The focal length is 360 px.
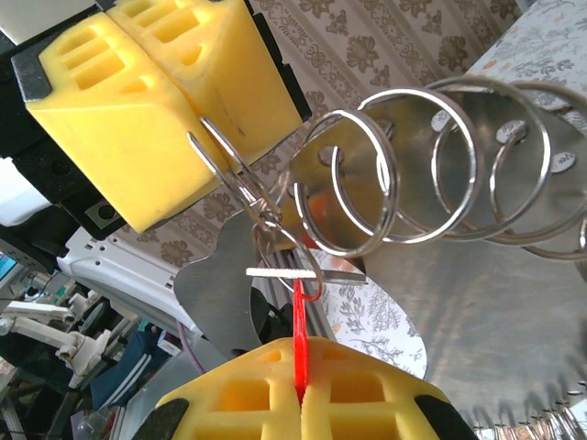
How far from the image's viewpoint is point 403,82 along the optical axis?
29.03 inches

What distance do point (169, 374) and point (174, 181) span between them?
853 millimetres

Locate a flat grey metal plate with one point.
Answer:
(477, 313)

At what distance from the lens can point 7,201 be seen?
341 millimetres

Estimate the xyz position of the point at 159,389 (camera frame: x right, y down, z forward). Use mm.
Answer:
(-305, 377, 789)

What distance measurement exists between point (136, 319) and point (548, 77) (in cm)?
123.2

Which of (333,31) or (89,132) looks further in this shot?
(333,31)

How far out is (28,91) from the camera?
0.073m

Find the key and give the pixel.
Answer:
[300, 321]

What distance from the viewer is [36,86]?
7.4 cm

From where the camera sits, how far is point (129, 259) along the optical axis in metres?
0.440

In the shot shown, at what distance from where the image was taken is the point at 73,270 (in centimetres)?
42.1

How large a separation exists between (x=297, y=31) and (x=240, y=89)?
26.59 inches

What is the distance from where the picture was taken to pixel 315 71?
694 millimetres

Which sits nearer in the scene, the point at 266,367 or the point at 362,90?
the point at 266,367

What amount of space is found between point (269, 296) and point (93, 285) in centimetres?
32.6

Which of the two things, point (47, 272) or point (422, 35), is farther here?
point (422, 35)

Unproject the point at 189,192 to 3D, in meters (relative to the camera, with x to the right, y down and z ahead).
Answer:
(-0.021, -0.005, 0.069)

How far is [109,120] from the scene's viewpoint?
0.062 metres
